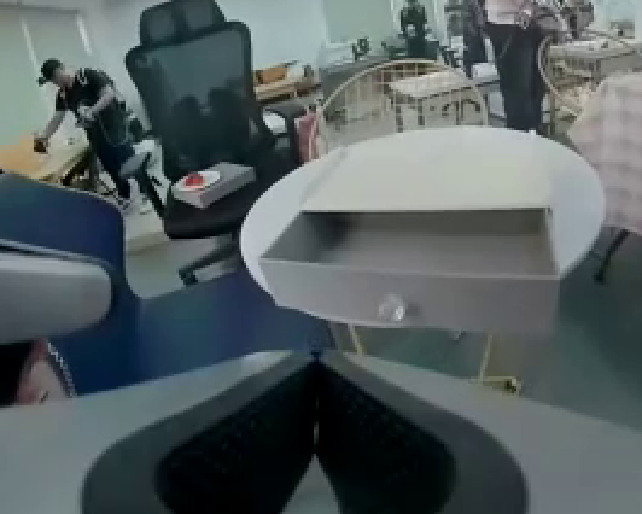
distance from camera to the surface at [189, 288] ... 834 mm
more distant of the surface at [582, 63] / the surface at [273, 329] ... the surface at [582, 63]
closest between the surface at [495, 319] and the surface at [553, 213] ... the surface at [495, 319]
